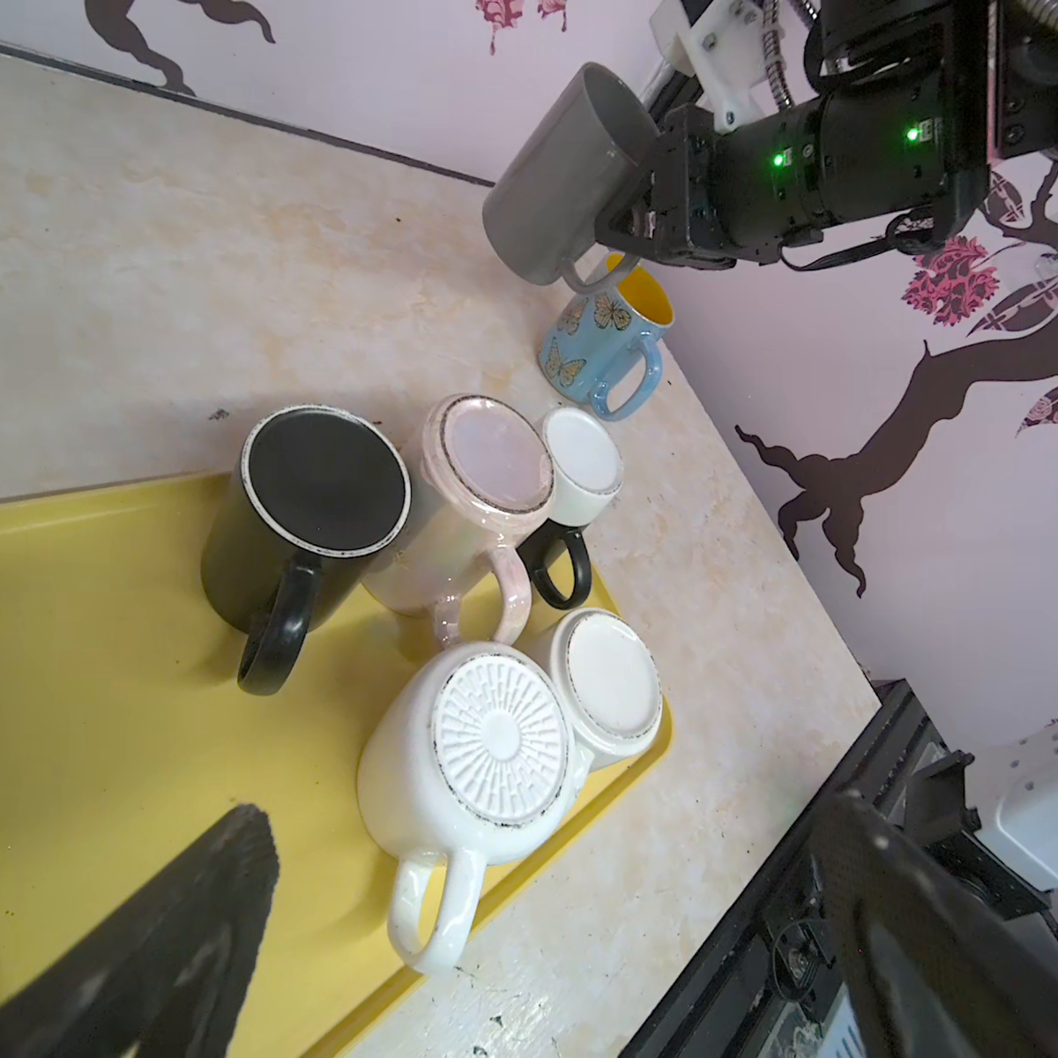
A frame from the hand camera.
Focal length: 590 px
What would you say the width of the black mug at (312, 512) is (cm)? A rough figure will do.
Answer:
7 cm.
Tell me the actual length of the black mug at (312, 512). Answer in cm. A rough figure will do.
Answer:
12 cm.
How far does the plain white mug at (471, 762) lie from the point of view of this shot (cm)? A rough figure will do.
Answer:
26 cm.
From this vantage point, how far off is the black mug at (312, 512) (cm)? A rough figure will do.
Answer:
27 cm.
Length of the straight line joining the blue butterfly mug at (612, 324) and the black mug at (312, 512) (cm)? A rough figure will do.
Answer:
34 cm.
